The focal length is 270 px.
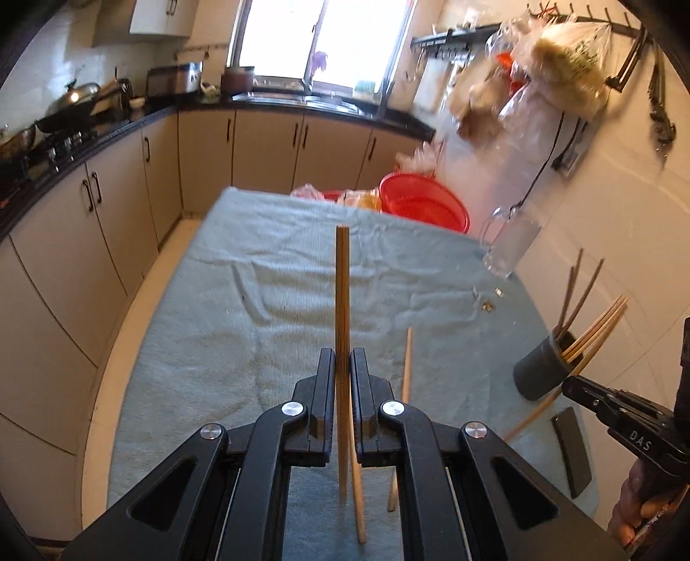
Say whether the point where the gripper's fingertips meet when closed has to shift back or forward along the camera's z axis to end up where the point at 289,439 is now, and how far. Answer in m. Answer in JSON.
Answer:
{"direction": "back", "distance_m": 0.065}

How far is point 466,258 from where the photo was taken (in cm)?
54.3

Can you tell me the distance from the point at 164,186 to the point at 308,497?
155.5 cm

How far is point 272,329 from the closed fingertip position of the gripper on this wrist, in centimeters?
19.8

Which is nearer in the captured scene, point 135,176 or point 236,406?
point 236,406

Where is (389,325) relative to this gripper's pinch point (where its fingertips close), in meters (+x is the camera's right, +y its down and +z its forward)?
(0.064, 0.018, 0.228)

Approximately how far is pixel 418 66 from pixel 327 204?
1.521m

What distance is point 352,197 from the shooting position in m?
0.901

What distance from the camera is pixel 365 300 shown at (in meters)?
0.381

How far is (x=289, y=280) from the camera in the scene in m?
0.370

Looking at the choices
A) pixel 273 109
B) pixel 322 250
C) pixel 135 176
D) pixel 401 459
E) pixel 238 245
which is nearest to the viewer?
pixel 401 459

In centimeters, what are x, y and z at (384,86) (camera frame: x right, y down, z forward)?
(29.3, -139.0, 143.2)

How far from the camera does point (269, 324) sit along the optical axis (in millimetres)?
312

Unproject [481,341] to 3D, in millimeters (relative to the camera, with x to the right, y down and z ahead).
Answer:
(224, 88, 379)

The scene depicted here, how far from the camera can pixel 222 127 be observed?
113.6 cm

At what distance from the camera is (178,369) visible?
0.237 metres

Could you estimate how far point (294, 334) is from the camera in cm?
31.2

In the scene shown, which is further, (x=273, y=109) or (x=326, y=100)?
(x=326, y=100)

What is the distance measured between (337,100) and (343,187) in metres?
0.569

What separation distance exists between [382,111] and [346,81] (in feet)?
1.227

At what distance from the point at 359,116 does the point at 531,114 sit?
3.024 ft

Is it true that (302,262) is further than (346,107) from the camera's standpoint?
No

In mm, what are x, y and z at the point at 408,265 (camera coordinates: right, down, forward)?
(119, -40, 468)

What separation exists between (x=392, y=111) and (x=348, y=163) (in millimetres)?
648

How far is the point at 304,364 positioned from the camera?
0.942ft

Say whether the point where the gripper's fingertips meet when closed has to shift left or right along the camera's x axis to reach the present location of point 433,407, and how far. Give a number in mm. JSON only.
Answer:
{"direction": "right", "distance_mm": 110}

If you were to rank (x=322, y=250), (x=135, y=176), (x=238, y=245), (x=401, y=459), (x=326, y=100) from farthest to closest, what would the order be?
(x=326, y=100), (x=135, y=176), (x=322, y=250), (x=238, y=245), (x=401, y=459)
